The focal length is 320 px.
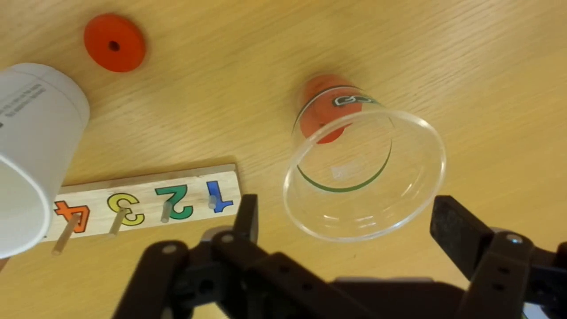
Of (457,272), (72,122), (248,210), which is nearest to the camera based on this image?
(248,210)

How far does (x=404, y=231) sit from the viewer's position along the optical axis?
15.32 inches

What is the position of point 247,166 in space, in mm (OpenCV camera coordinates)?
(-35, 5, 303)

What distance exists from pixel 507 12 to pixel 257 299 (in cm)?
28.1

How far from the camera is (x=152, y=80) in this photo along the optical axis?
244 millimetres

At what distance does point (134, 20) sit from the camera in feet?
0.717

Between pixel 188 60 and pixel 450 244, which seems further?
pixel 188 60

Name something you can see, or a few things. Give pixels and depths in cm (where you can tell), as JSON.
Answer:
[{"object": "white cup", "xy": [48, 132], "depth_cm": 18.6}, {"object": "clear cup", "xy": [399, 190]}, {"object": "loose red tile", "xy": [115, 40], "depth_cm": 21.5}]

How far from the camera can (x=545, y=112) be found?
0.311 metres

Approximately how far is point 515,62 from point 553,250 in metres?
0.331

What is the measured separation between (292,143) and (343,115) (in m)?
0.123

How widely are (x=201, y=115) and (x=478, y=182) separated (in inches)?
11.83

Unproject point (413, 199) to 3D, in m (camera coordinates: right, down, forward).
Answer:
(0.084, 0.025, 0.214)

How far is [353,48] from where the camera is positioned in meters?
0.250

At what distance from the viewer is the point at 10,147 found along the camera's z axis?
0.155m

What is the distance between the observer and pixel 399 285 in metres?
0.094

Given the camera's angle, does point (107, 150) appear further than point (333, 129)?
Yes

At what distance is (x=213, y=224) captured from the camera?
343mm
